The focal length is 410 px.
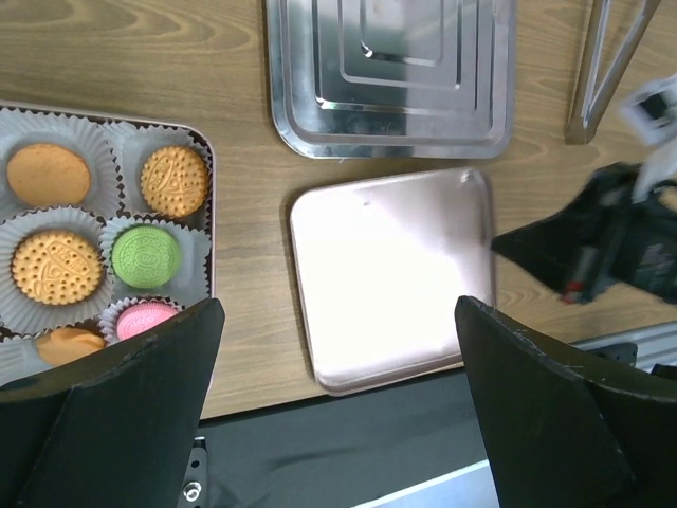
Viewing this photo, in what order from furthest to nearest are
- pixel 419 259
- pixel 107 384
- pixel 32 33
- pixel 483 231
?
pixel 483 231 → pixel 419 259 → pixel 32 33 → pixel 107 384

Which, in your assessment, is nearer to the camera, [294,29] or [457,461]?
[294,29]

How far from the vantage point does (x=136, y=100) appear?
0.281m

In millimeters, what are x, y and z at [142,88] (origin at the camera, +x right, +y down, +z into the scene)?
(-135, -111, 281)

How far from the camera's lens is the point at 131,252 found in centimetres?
27.6

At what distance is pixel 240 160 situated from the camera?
1.036 ft

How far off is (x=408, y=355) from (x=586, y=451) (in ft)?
1.166

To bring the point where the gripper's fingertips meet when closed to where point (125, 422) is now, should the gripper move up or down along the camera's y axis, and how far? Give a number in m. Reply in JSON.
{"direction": "down", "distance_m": 0.018}

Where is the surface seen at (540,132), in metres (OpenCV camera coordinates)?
(0.223, -0.131, 0.457)

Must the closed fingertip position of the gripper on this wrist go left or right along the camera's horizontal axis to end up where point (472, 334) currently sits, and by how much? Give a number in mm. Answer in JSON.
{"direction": "right", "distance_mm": 43}

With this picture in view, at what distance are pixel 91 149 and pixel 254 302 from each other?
6.15 inches

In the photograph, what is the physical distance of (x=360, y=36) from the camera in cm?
34.5

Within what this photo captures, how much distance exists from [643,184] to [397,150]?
0.613ft

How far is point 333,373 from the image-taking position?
0.378 metres

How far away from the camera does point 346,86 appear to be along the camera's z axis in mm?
345

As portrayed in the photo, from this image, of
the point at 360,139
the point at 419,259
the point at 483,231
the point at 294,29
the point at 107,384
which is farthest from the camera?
the point at 483,231

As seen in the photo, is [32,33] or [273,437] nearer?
[32,33]

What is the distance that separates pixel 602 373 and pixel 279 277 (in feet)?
0.933

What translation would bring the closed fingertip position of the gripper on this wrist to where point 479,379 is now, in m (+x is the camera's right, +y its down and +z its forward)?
(0.044, 0.020, -0.027)

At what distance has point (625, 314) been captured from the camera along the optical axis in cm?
58.4

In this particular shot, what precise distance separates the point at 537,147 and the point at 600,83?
0.121m

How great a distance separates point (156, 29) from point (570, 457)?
0.326 metres

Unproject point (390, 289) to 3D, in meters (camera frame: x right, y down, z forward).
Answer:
(0.049, 0.036, 0.394)

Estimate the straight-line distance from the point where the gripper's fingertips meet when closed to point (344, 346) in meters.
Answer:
0.240

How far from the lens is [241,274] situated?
327 mm

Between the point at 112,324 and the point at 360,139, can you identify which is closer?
the point at 112,324

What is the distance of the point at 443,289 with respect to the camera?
16.65 inches
